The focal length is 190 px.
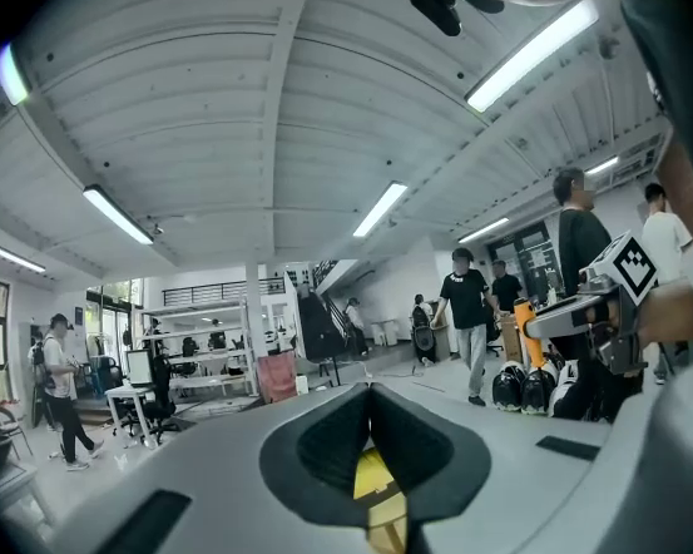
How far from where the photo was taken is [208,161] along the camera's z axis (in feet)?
5.112

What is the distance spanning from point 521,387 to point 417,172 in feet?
8.864

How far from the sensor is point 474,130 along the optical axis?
152.7 centimetres

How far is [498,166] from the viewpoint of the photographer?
79.52 inches

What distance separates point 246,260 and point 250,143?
2.491 meters

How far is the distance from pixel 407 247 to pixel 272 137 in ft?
13.057

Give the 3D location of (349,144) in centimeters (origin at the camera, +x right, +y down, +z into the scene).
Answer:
(0.2, -135.1, 173.7)

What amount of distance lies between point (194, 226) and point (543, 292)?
25.015 feet

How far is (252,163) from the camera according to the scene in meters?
1.754

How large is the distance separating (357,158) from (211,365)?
206.62 inches

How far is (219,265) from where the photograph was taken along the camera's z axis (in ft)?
11.201

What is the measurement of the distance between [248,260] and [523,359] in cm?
464.4

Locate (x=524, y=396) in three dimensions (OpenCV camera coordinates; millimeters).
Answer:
(1542, 1046, 1056)

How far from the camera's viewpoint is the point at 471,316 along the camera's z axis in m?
1.968

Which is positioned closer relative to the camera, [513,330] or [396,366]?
[513,330]

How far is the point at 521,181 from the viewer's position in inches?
89.71

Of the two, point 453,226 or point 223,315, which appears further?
point 223,315

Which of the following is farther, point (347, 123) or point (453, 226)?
point (453, 226)

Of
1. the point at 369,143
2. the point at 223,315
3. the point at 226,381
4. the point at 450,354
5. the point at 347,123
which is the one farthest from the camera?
the point at 223,315

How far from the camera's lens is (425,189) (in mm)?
2500

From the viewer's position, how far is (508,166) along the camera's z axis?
1993 mm

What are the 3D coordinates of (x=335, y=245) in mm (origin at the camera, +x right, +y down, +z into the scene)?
(-254, -713, 4210)

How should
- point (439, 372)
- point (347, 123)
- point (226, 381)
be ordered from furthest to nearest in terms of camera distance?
point (439, 372), point (226, 381), point (347, 123)
